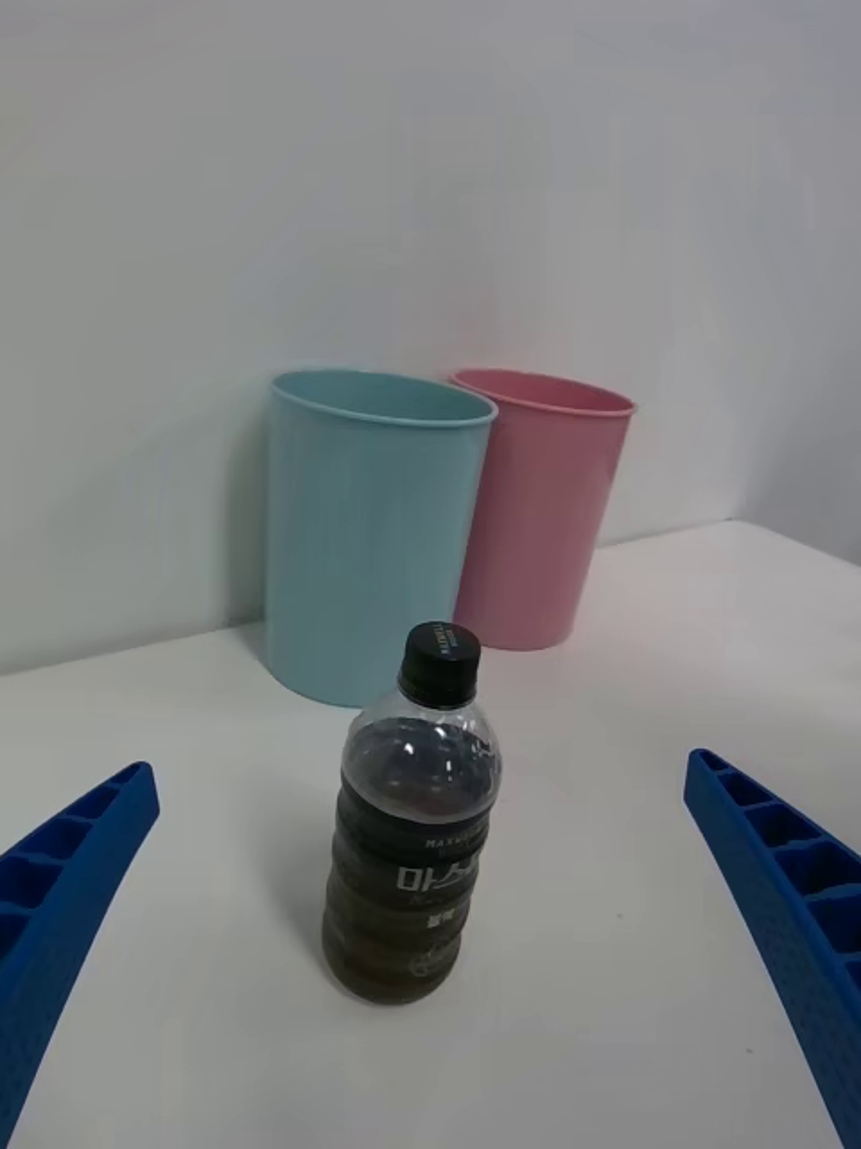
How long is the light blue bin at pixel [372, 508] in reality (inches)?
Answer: 10.4
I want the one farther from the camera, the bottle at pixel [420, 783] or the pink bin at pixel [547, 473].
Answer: pink bin
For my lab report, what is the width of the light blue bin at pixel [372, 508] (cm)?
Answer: 14.3
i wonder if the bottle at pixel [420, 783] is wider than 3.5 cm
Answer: Yes
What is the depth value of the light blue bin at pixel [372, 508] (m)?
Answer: 0.462
